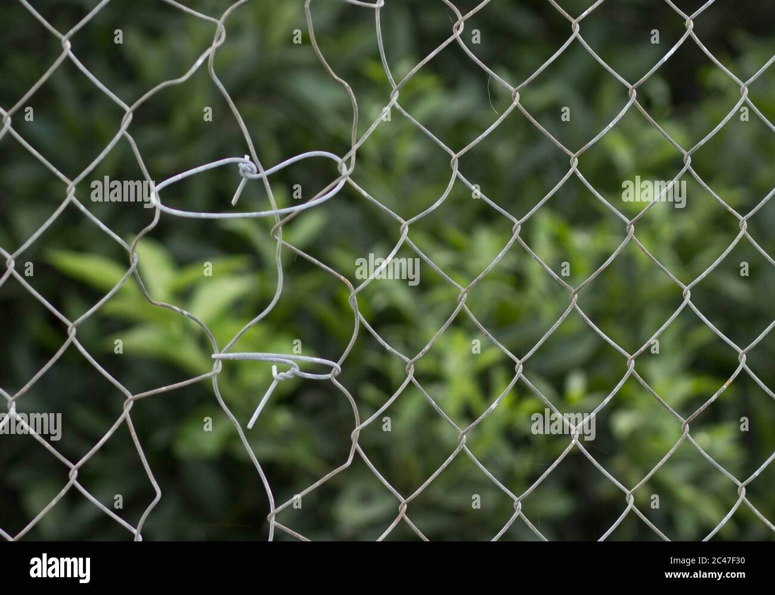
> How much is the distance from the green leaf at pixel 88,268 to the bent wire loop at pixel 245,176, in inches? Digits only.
15.3
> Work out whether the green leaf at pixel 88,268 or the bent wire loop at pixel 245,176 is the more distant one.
green leaf
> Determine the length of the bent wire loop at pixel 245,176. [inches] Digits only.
4.6
